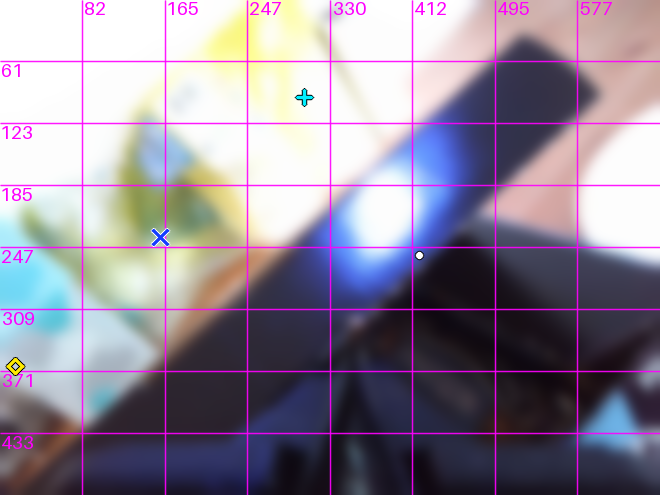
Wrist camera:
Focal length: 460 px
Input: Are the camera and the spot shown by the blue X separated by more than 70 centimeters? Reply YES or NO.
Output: NO
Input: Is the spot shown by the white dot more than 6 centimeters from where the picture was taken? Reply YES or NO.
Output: YES
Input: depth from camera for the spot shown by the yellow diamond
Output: around 42.5 centimeters
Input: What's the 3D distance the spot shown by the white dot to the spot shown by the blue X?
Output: around 43.1 centimeters
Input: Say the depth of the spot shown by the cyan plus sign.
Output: around 49.9 centimeters
